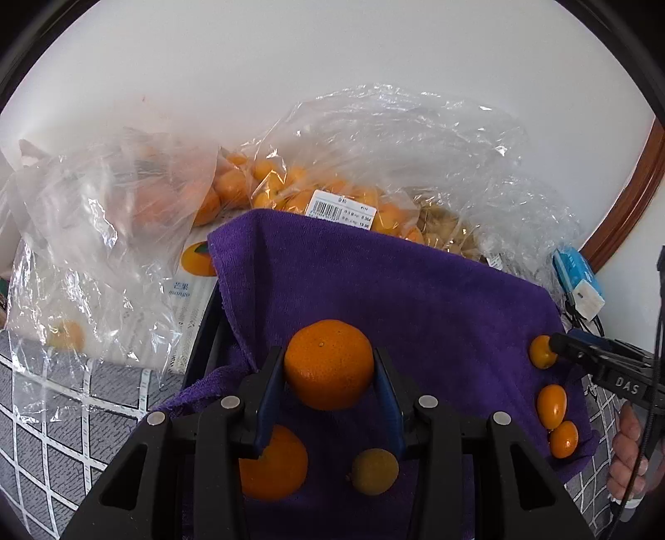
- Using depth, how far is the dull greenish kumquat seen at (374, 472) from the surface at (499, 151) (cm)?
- approx. 35.5 centimeters
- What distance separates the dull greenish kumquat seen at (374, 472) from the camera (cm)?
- approx. 9.9 centimeters
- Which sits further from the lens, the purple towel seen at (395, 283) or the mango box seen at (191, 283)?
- the purple towel
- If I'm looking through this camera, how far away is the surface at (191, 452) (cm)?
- approx. 6.2 centimeters
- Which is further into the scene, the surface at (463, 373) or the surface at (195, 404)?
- the surface at (463, 373)
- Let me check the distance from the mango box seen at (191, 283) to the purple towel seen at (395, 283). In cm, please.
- approx. 15.7 centimeters
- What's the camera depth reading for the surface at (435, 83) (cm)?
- approx. 19.9 centimeters
